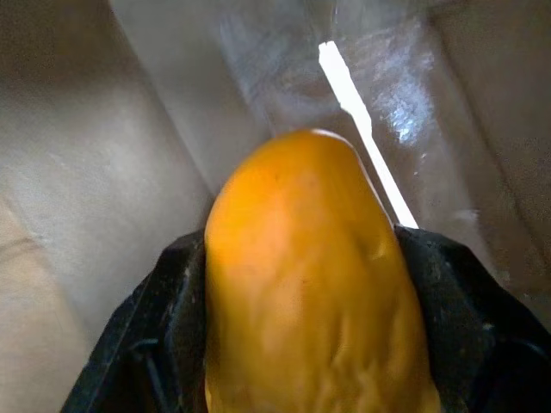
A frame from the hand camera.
distance camera to the spot at 361,204: 7.6 centimetres.
the spot at 289,338 camera distance: 6.5 centimetres.
camera-to-spot at 234,327 distance: 7.1 centimetres.
point-to-point distance the spot at 302,201–the spot at 459,387: 4.7 centimetres.
distance camera to the spot at 300,311: 6.6 centimetres.
real distance the spot at 204,372 to the spot at 234,327: 1.4 centimetres.
